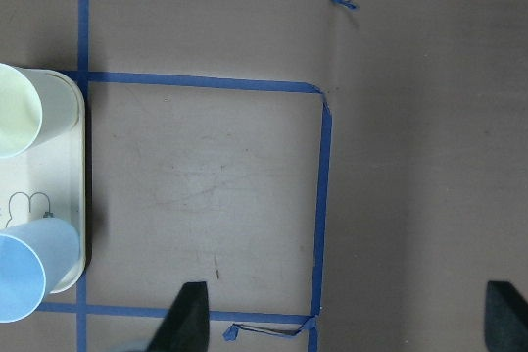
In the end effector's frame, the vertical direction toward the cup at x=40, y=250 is down.
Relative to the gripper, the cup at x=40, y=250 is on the left.
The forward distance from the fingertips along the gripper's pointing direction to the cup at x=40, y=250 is 21.4 centimetres.
